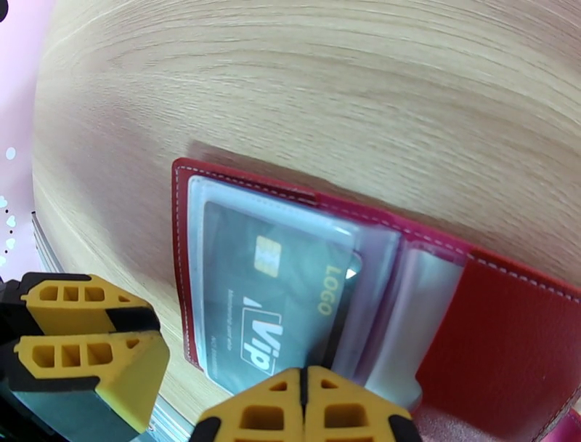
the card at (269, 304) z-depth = 96 millimetres
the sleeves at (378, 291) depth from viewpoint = 79 millimetres
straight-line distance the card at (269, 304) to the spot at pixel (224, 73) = 79 millimetres
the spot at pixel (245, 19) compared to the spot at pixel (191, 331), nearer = the spot at pixel (245, 19)
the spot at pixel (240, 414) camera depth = 63 millimetres
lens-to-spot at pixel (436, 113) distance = 65 millimetres
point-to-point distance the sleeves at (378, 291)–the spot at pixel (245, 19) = 95 millimetres
